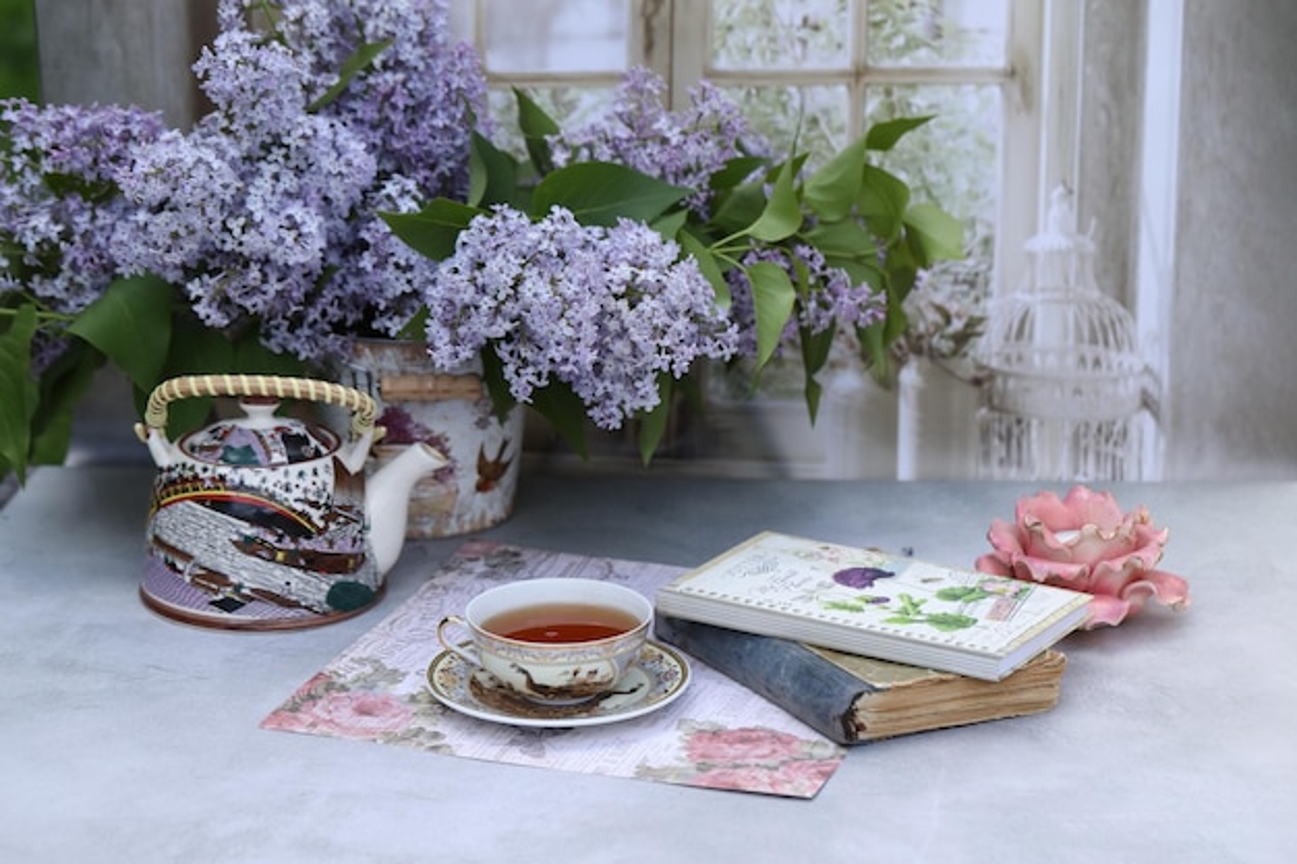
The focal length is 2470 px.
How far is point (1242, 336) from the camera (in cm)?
186.5
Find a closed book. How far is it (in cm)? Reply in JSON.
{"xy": [875, 606], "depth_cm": 140.6}
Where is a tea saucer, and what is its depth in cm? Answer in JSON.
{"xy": [597, 711], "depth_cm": 134.4}
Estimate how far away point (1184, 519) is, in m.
1.742
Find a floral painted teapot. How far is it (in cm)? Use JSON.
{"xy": [272, 508], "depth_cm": 146.3}
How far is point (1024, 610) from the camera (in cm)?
140.0
